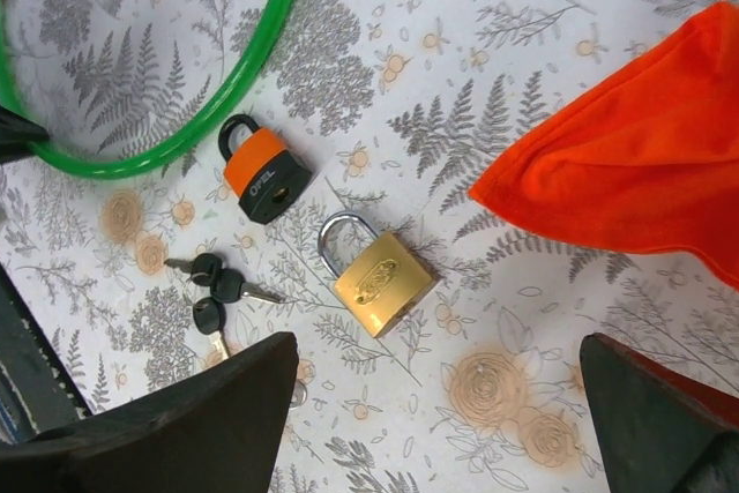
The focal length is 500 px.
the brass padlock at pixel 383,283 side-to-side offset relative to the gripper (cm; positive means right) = -3.1
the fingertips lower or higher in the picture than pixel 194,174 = lower
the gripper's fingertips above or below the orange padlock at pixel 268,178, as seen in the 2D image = below
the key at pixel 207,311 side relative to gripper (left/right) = left
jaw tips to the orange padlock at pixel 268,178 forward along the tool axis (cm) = 15.2
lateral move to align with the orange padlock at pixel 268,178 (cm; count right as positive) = -10.1
